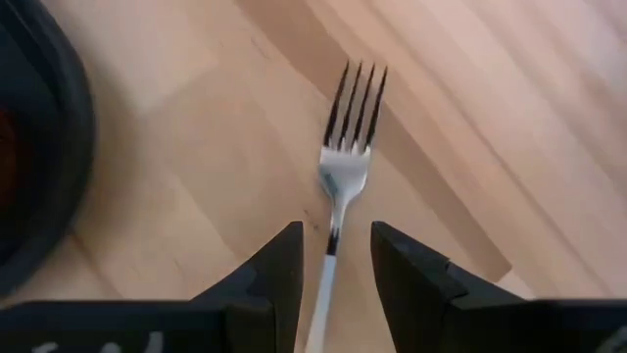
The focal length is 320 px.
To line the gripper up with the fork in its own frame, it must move 1.3 centimeters up.
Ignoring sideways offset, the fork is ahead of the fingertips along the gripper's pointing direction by 4.8 centimeters.
